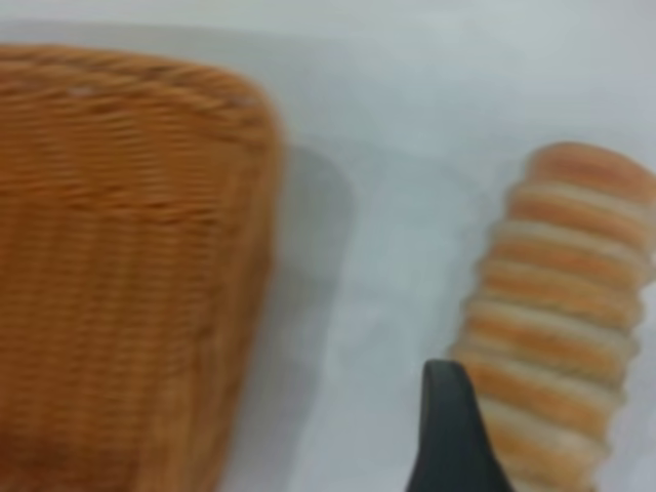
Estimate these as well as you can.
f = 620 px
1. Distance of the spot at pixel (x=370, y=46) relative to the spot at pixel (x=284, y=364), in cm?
16cm
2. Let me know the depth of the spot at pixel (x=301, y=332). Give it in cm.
27cm
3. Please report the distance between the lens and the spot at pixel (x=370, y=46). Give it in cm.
31cm
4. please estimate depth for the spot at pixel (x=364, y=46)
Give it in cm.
31cm
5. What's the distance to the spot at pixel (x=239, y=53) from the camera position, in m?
0.32m
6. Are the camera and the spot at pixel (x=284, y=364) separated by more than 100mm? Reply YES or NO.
YES
